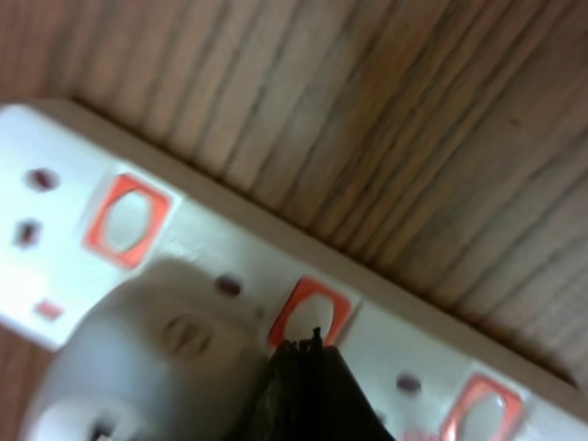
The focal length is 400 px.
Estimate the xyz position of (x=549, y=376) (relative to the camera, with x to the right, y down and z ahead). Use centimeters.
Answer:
(7.7, 4.7, 11.5)

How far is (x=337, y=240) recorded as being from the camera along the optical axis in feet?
0.391

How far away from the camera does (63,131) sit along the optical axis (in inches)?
4.06

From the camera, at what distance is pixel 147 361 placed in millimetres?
79

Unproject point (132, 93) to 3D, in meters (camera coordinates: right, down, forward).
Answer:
(-0.046, -0.036, 0.115)

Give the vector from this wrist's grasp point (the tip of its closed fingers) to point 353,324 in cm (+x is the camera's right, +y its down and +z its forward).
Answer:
(1.1, -0.7, 0.9)

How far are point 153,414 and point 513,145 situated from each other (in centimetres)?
10.4

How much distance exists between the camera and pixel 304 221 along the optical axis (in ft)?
0.391

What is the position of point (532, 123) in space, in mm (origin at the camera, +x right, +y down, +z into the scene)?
(61, -25, 97)

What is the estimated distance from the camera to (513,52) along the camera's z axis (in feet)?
0.303

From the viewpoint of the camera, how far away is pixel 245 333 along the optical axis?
0.096m

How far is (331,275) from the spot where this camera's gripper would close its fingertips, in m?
0.023

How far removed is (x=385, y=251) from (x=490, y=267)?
31 millimetres

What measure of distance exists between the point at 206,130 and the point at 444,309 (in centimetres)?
8.9

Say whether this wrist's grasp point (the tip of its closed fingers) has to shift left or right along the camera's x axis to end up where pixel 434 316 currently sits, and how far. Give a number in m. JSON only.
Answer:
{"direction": "right", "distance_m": 0.036}

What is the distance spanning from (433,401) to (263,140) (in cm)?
8.5

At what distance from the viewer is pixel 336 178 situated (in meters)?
0.113

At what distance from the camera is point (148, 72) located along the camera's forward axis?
112 mm

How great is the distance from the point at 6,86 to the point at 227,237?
0.279ft

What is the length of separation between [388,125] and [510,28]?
0.117ft

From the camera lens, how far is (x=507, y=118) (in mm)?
98

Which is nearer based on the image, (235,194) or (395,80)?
(395,80)

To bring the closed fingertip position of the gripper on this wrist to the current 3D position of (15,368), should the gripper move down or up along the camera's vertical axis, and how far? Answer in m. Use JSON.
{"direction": "down", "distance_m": 0.027}
